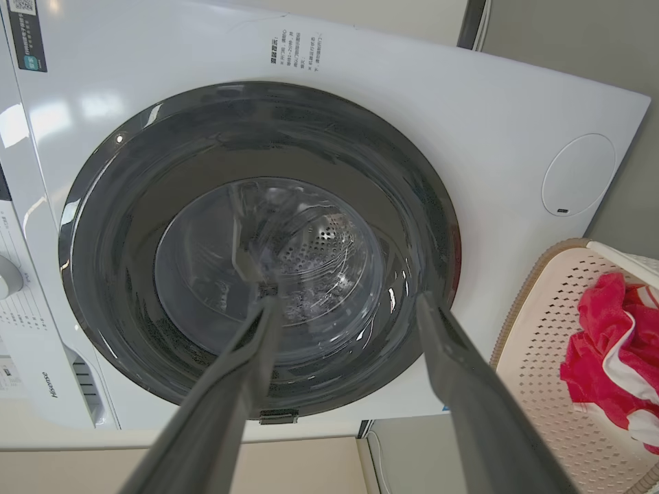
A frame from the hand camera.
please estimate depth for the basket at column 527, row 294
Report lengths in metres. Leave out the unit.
0.464

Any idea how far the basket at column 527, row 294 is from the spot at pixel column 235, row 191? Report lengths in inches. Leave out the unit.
16.7

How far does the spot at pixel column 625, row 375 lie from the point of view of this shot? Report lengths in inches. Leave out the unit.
13.5

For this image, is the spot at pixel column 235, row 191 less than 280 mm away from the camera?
no

